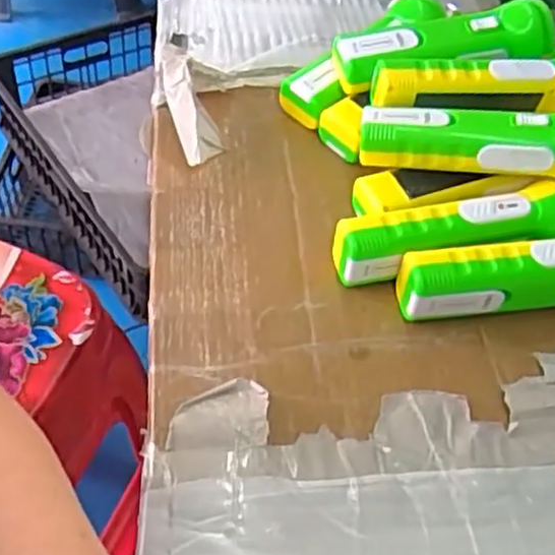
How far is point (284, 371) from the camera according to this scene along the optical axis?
415mm

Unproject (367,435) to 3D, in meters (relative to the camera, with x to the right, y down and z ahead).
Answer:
(0.048, 0.084, 0.395)

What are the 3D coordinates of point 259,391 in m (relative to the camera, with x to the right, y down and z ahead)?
(-0.010, 0.062, 0.403)

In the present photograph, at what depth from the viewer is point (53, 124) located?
1284mm

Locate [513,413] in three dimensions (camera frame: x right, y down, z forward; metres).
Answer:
(0.130, 0.074, 0.402)

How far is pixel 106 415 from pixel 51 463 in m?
0.477

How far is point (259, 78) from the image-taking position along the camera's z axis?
0.554m

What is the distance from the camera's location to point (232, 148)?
1.683 ft

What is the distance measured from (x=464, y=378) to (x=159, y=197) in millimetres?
226

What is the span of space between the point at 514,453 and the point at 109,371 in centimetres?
47.4

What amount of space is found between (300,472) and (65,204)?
0.904 m

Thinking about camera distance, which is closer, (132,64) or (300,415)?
(300,415)

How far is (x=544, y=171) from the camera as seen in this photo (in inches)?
17.33

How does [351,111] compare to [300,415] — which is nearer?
[300,415]

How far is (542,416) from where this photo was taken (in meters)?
0.402

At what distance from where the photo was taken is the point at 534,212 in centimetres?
43.5

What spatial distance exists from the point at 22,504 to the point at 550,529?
249mm

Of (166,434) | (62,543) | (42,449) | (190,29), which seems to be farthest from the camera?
(190,29)

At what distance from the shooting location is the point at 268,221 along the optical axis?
0.484 m

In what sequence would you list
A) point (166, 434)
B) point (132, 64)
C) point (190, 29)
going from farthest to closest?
point (132, 64), point (190, 29), point (166, 434)

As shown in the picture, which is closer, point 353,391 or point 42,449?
point 42,449

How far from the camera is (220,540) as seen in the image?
353 millimetres

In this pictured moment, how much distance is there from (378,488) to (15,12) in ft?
5.093
